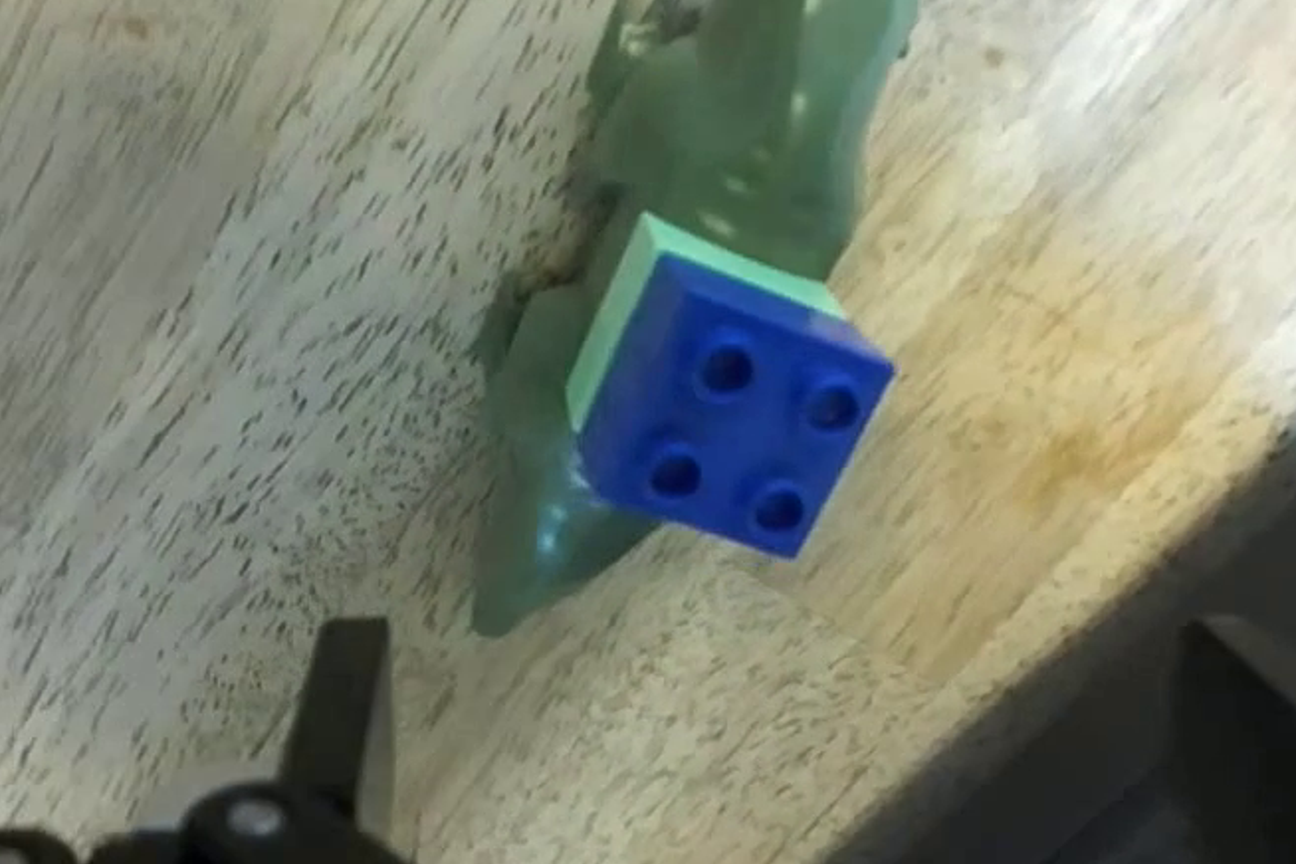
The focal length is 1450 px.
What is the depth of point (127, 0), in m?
0.253
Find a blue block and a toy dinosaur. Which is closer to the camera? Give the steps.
Blue block: pixel (748, 381), depth ≈ 19.1 cm
Toy dinosaur: pixel (730, 100), depth ≈ 22.4 cm
Compare the depths: 19.1 < 22.4
Answer: blue block
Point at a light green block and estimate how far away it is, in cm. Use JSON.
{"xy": [658, 238], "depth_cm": 21.5}
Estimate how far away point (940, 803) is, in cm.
35.3
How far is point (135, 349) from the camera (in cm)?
28.2
